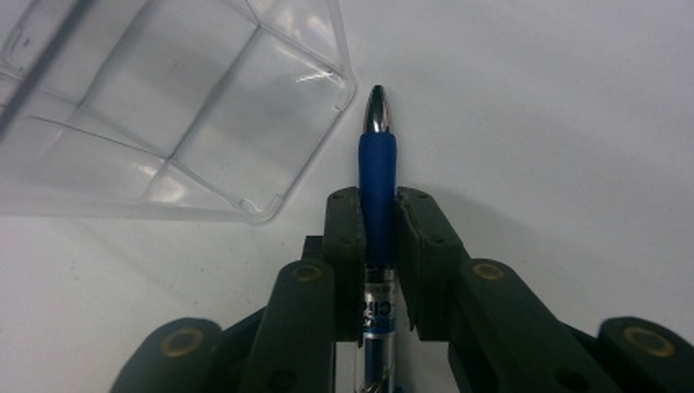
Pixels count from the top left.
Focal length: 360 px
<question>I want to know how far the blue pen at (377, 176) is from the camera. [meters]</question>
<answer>0.088</answer>
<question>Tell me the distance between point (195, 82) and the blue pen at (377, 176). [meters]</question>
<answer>0.076</answer>
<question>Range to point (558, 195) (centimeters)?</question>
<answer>10.3</answer>
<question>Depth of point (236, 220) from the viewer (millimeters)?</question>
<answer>116</answer>
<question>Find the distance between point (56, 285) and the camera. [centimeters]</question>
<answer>12.3</answer>
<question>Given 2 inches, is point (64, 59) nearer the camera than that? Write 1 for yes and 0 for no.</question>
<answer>0</answer>
